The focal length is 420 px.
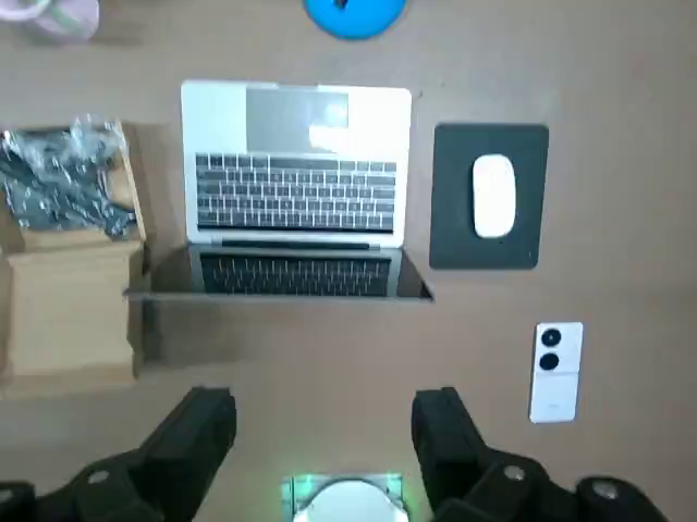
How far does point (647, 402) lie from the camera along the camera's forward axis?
682 mm

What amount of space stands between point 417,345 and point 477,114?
34.5 cm

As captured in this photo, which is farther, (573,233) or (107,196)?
(573,233)

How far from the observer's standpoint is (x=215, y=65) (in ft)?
1.81

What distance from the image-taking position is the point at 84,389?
495 millimetres

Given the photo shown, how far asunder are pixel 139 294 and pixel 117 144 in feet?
0.78

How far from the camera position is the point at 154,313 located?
0.61 m

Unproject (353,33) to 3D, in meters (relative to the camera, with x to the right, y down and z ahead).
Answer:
(0.002, -0.301, 0.542)

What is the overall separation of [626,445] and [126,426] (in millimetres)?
810

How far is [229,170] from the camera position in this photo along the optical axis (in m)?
0.57

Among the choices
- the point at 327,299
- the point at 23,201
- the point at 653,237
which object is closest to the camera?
the point at 327,299

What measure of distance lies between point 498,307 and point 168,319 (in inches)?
19.40

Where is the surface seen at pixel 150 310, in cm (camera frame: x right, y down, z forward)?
(-29.4, 6.6, 61.4)

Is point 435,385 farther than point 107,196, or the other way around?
point 435,385

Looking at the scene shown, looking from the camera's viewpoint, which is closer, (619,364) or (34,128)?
(34,128)

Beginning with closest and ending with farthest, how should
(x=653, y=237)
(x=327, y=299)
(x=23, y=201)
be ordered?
(x=327, y=299) < (x=23, y=201) < (x=653, y=237)

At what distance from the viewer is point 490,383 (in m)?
0.66

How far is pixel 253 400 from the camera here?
0.65 m

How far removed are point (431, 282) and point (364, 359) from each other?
0.16 metres

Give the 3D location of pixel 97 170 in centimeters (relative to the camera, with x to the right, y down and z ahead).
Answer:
(-32.7, -12.3, 53.7)

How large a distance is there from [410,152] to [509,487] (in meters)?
0.54

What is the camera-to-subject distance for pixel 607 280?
637 mm

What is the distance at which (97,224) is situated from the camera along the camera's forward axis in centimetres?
56.0
